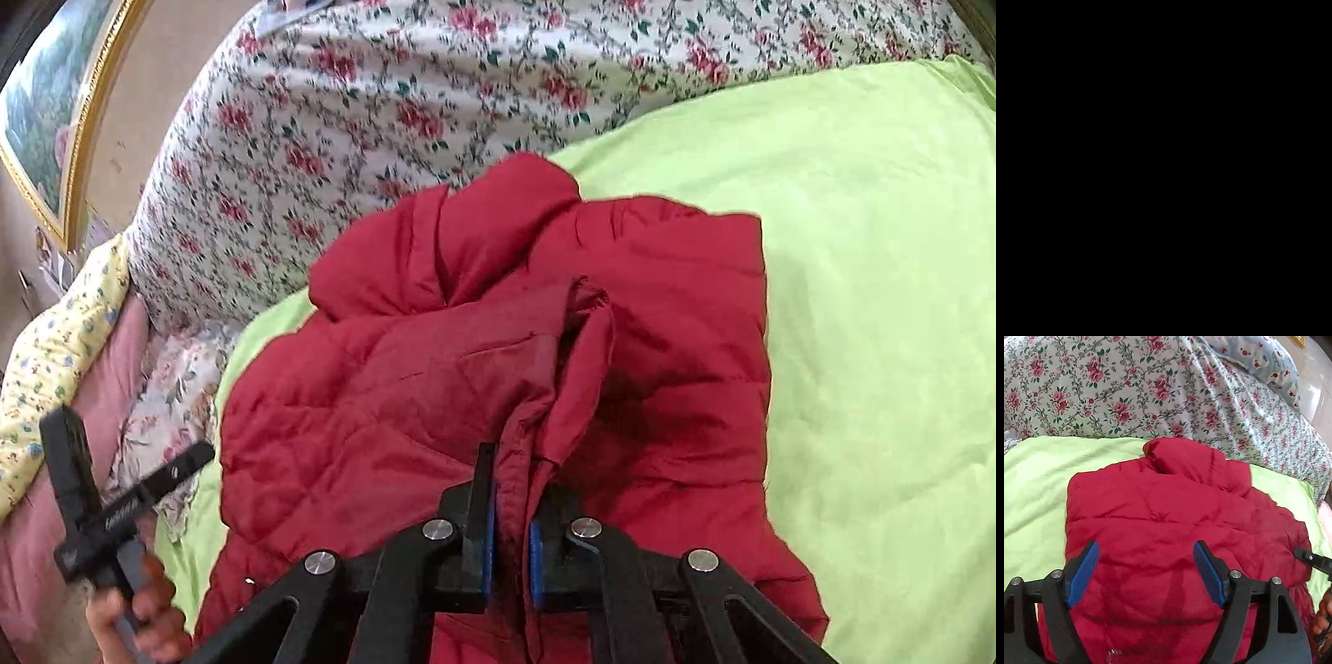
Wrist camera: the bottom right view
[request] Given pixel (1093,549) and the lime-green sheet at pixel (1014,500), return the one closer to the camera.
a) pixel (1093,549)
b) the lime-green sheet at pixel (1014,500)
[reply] a)
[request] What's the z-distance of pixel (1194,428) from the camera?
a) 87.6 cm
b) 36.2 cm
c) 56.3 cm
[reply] b)
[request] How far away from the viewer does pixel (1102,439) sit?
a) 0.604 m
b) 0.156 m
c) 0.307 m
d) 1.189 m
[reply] c)
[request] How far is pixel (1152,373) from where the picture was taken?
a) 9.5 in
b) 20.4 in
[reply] a)
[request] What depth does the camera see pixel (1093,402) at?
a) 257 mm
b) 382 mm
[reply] a)
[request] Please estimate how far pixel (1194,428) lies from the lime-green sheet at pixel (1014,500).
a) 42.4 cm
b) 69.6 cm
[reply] a)
